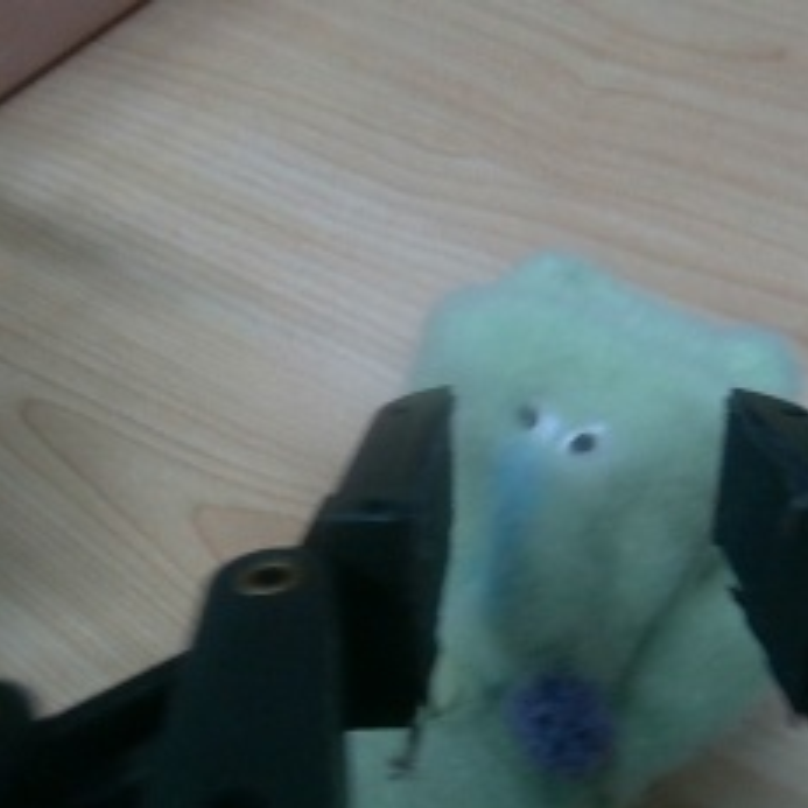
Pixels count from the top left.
width (the small purple pompom): 0.011m
depth of the fuzzy green fabric: 0.096m
